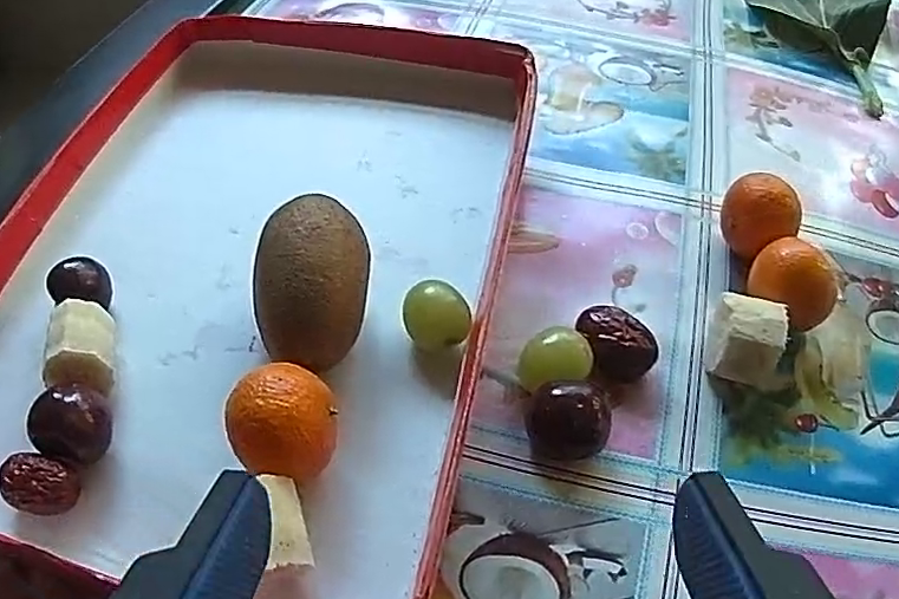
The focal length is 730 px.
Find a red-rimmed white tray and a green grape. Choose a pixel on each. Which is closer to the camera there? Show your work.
Red-rimmed white tray: at (351, 46), depth: about 35.9 cm
Green grape: at (437, 316), depth: about 24.3 cm
Depths: 24.3 < 35.9
Closer to the camera: green grape
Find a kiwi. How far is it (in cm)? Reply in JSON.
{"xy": [310, 280], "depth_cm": 22.3}
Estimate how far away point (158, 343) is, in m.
0.25
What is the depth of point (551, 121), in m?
0.35
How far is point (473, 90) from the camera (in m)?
0.35
